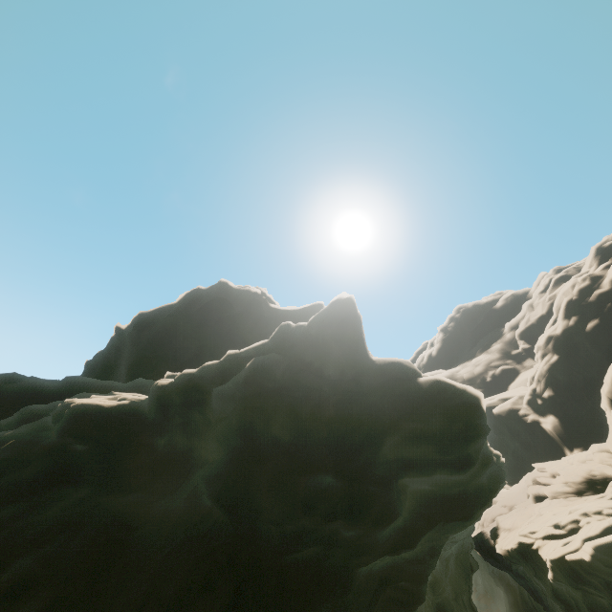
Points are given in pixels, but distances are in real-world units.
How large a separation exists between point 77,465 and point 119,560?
5.25 m

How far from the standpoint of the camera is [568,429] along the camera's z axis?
38.9m

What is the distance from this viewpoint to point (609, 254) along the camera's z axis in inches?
1725

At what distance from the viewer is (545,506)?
22.0m

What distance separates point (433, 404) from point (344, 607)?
7055 millimetres

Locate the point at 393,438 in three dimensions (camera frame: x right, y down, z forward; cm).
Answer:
(259, 393, 907)

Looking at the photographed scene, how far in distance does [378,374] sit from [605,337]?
45213 millimetres

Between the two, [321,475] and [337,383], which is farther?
[337,383]

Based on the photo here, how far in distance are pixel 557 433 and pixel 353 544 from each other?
144ft

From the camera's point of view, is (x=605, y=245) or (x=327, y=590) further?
(x=605, y=245)

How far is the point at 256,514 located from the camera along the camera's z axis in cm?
885

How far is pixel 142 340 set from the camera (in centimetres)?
4388

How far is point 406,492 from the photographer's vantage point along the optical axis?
9.55 m

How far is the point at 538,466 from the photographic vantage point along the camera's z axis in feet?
92.9

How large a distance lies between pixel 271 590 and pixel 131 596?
4.15 meters

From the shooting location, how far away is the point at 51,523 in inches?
416

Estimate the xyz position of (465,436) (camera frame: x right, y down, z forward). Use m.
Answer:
(4.59, 3.76, 8.81)

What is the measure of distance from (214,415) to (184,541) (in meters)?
4.21

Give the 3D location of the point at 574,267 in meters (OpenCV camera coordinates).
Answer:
(52.57, -7.59, 59.97)

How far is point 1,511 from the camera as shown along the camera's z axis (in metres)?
10.8

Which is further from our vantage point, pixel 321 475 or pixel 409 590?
pixel 409 590

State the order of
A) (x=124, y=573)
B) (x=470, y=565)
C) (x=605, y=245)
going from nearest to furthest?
(x=124, y=573) < (x=470, y=565) < (x=605, y=245)

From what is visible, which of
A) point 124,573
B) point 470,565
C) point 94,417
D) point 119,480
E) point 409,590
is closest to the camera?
point 124,573
